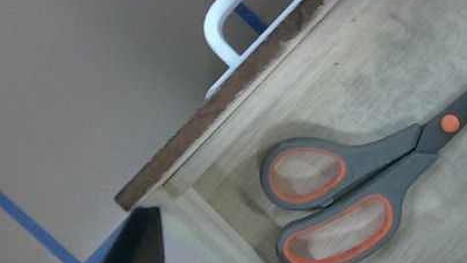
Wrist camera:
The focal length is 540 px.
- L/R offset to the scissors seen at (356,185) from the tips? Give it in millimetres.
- Estimate: 22 mm right.
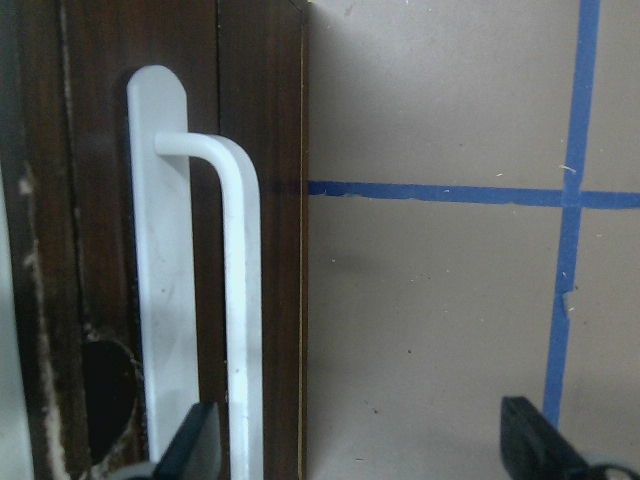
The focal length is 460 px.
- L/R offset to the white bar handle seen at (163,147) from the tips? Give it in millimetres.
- Estimate: 62 mm left.
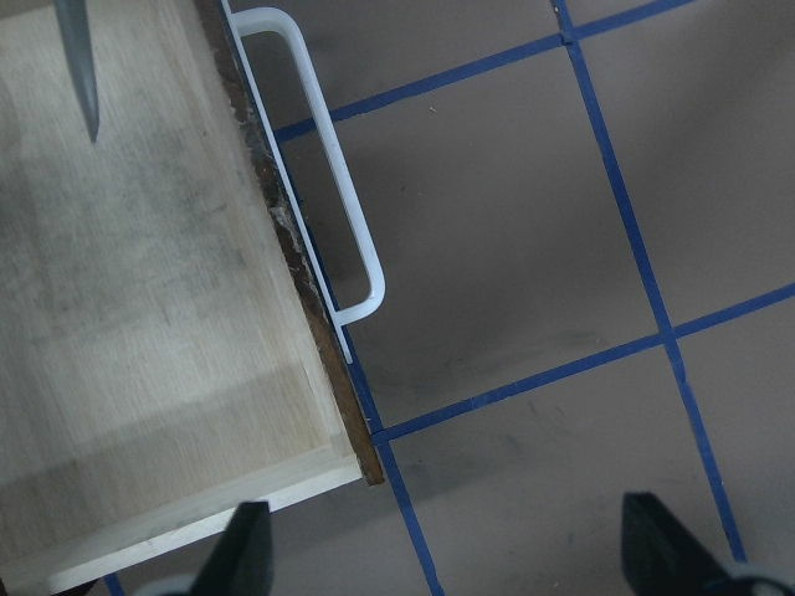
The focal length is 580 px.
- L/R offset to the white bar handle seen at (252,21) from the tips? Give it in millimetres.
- Estimate: 87 mm left.
